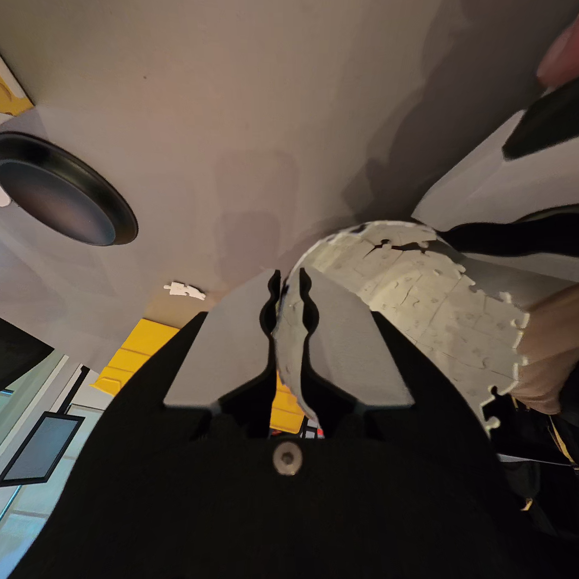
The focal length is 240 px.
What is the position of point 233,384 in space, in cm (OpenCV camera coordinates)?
(-1.6, 2.6, 6.7)

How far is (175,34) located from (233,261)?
137 mm

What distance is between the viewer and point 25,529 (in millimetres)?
3275

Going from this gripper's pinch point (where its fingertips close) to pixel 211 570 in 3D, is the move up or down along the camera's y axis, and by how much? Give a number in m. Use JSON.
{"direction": "down", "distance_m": 0.053}

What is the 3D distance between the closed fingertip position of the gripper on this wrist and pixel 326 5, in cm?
10.6

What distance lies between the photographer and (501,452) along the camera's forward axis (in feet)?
1.031

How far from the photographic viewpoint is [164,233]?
0.196m

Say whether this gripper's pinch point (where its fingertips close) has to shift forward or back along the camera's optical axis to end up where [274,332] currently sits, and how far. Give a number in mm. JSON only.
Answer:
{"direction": "back", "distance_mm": 21}

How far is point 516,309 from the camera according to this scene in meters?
0.127

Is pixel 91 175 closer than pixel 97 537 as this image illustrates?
No

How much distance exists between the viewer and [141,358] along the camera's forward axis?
33.3 cm

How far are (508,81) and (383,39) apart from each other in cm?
4.9

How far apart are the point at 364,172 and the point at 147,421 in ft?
0.449

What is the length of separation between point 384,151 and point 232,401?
12.5 cm

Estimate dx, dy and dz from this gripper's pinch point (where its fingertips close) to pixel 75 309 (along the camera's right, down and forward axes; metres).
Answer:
(-0.344, 0.042, 0.247)

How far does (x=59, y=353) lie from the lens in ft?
13.332

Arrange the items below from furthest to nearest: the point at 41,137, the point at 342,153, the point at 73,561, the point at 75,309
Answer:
the point at 75,309, the point at 41,137, the point at 342,153, the point at 73,561

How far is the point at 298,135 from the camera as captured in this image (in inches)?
4.65

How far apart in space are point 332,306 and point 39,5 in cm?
16.6

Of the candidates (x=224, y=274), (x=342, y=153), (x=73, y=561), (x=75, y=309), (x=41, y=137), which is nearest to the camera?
(x=73, y=561)

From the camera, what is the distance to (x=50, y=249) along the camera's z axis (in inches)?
9.77

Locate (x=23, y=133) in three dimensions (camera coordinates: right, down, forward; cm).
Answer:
(-15.7, -9.2, 14.4)

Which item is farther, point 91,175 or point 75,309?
point 75,309

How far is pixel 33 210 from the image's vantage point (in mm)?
180

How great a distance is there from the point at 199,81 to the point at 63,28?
0.185 ft

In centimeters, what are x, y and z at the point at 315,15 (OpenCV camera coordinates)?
(0.9, -9.6, 8.5)
